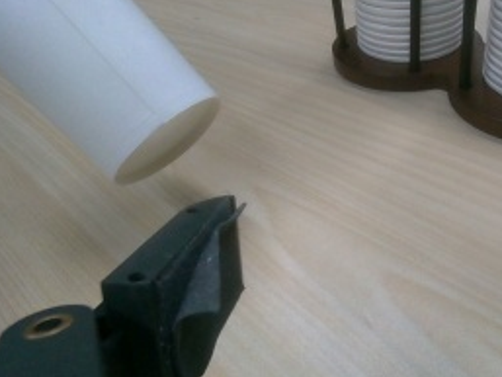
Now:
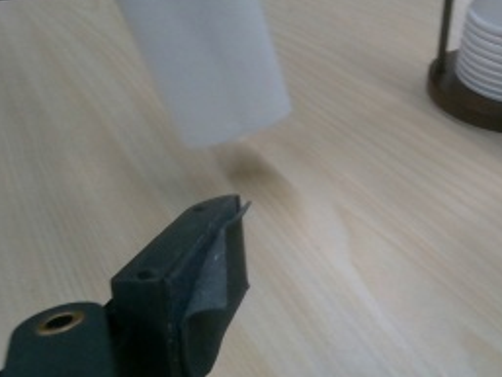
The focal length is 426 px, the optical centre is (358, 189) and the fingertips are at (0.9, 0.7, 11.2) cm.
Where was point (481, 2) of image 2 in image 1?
out of view
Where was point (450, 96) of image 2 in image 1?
[355, 67]
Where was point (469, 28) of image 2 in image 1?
out of view
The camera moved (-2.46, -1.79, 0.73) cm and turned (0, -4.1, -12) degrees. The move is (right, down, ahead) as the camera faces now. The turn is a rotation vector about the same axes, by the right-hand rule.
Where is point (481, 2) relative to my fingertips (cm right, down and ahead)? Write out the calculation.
Match in image 1: out of view, so can't triangulate
Depth ≈ 25.2 cm
Right of the camera = (x − centre x) × depth ÷ focal length = (481 − 358) × 25.2 ÷ 426 = 7.3 cm
Down from the camera = (y − centre y) × depth ÷ focal length = (2 − 189) × 25.2 ÷ 426 = -11.1 cm
Offset = (right, down, depth) − fingertips = (7.3, -11.1, 25.2) − (0.9, 0.7, 11.2) = (6.4, -11.8, 14.0) cm
If I closed now, would that point be between the fingertips? no
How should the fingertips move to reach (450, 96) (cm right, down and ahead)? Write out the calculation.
Match in image 1: (355, 67)
Lens distortion: small
Corrected for the turn = (355, 67) rotated by (0, 4.1, 12) degrees = (411, 72)
Disparity in x = 411 − 450 = -39 px
Pixels from centre = 411 − 358 = 53 px
Depth = (focal length × move right − pixels from centre × move ahead) ÷ disparity = (426 × (-2.46) − 53 × 0.73) ÷ (-39) = (-1047.96 − 38.69) ÷ (-39) = -1086.65 ÷ (-39) = 27.9 cm
Right of the camera = (x − centre x) × depth ÷ focal length = (450 − 358) × 27.9 ÷ 426 = 6.0 cm
Down from the camera = (y − centre y) × depth ÷ focal length = (96 − 189) × 27.9 ÷ 426 = -6.1 cm
Offset = (right, down, depth) − fingertips = (6.0, -6.1, 27.9) − (0.9, 0.7, 11.2) = (5.1, -6.8, 16.7) cm
If I closed now, would that point be between the fingertips? no
